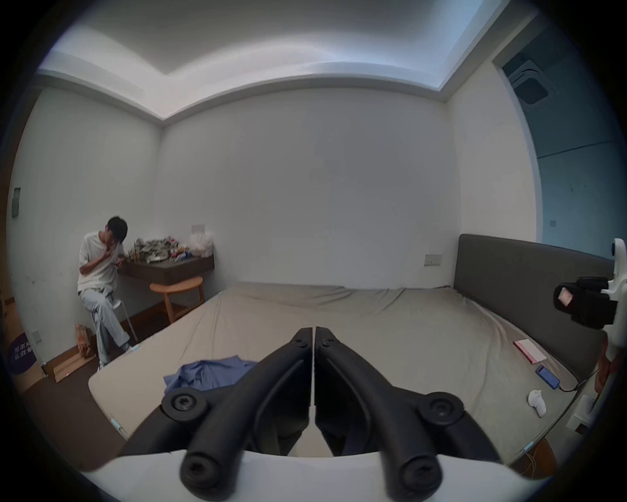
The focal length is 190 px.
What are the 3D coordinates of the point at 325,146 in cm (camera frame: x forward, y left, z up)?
(138.4, -9.5, 87.4)

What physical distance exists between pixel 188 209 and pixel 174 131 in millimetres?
1118

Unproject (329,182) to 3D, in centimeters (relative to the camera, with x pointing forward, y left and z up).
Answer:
(142.2, -12.6, 55.3)

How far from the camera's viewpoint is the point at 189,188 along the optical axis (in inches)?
61.98

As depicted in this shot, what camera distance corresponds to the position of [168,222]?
1.655 meters

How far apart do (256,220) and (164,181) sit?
137.4 cm

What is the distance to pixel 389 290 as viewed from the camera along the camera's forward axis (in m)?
1.427

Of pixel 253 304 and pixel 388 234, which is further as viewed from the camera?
pixel 388 234

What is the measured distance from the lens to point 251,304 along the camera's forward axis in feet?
3.775

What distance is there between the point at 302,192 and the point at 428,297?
130.0 centimetres

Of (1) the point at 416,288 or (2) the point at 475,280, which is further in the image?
(1) the point at 416,288

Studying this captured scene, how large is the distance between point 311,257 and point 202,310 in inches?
35.97

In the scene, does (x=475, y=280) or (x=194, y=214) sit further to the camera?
(x=194, y=214)

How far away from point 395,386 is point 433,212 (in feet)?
4.547

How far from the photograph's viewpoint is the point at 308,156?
1411mm

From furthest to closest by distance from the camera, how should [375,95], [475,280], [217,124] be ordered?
[217,124]
[375,95]
[475,280]

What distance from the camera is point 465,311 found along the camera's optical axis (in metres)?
0.928

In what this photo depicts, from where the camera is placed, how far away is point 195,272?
1.360 meters

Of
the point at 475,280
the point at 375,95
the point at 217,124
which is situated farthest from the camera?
the point at 217,124

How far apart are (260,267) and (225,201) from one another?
690 mm

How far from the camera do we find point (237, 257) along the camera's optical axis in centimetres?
159.6

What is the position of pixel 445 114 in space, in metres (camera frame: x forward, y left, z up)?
(1.185, -1.301, 1.354)

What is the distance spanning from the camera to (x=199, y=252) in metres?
1.477
